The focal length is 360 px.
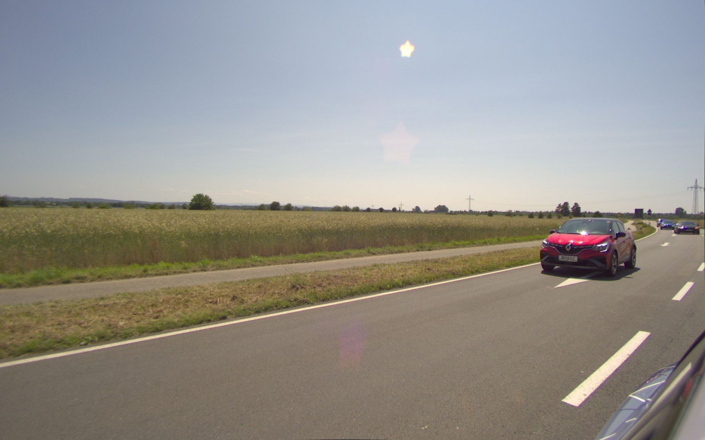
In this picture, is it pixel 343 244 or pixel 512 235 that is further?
pixel 512 235

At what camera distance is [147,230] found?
39.4ft

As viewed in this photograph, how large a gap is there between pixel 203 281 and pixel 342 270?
364 cm

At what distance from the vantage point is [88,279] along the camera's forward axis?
9176 mm

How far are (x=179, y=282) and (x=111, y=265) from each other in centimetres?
339

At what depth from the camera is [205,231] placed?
13208 millimetres

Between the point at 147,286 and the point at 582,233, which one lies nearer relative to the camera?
the point at 147,286

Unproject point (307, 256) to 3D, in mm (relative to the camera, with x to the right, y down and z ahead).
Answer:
(-1504, 1453, 13690)

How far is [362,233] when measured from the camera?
1770 centimetres

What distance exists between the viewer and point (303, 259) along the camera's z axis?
13.4 m

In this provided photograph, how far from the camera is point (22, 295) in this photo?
747cm

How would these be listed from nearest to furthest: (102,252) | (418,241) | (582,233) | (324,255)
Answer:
(582,233) < (102,252) < (324,255) < (418,241)

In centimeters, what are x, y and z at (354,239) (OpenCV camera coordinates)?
(32, 108, 1712)

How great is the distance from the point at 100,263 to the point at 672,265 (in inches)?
708

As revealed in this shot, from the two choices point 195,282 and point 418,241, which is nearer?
point 195,282

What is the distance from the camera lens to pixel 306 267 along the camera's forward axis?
11.5 m

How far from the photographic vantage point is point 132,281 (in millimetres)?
9291

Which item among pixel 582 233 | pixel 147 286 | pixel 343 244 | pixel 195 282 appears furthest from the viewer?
pixel 343 244

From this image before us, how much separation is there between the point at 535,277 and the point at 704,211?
88.6 m

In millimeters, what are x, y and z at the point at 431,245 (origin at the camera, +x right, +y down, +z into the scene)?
(4258, 1465, 18628)

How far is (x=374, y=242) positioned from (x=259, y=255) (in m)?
6.87

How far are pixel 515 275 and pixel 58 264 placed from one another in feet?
42.0

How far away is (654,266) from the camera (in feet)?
38.0
